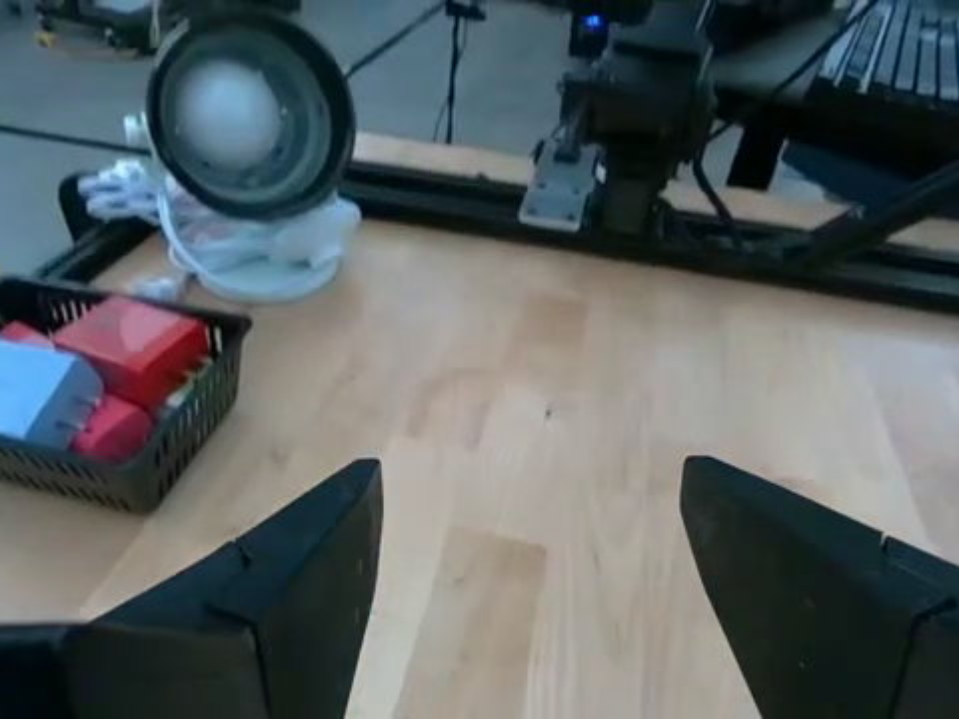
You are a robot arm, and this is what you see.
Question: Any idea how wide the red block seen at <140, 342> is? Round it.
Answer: roughly 6 cm

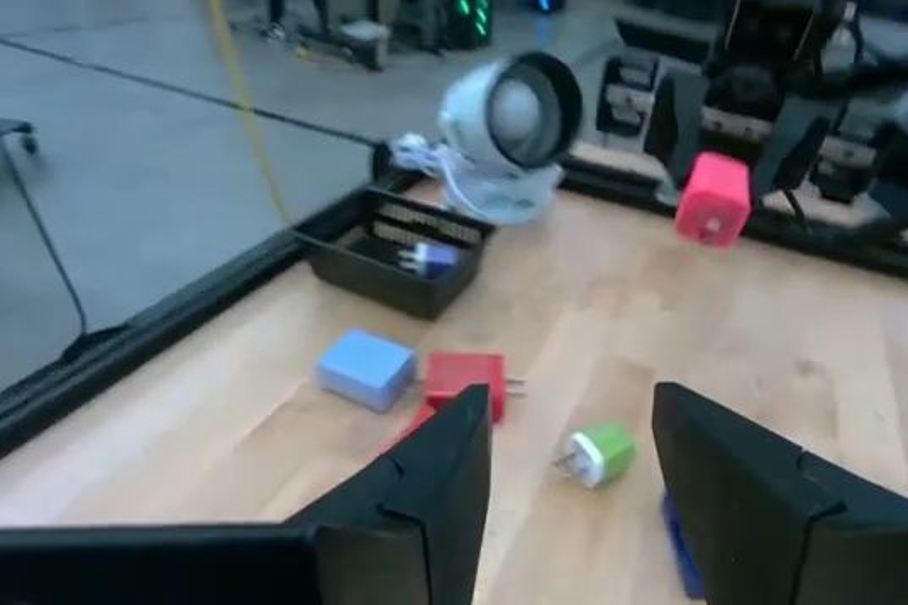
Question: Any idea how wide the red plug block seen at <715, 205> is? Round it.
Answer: roughly 3 cm

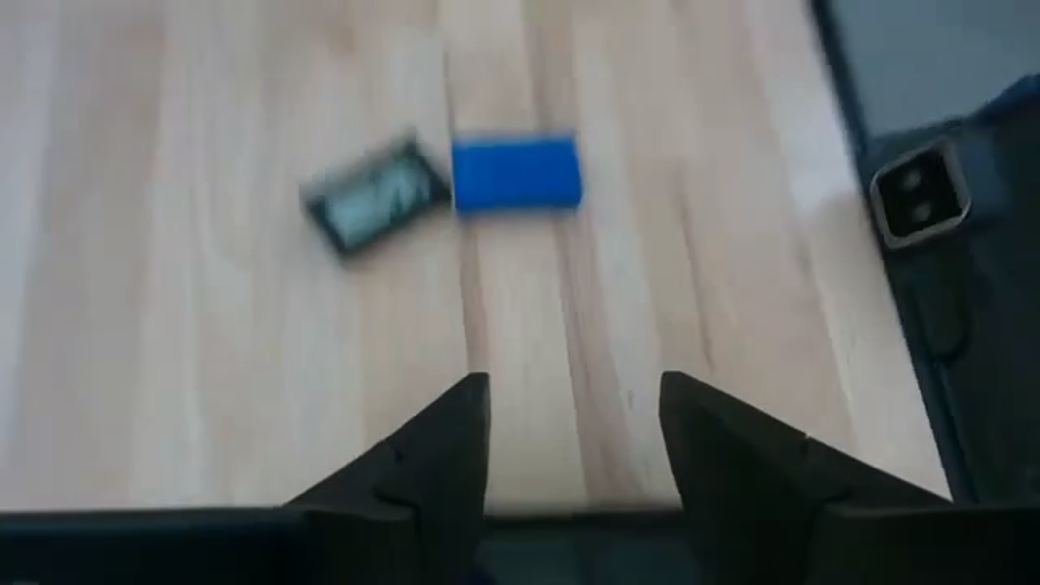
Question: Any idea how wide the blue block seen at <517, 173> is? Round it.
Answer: roughly 4 cm

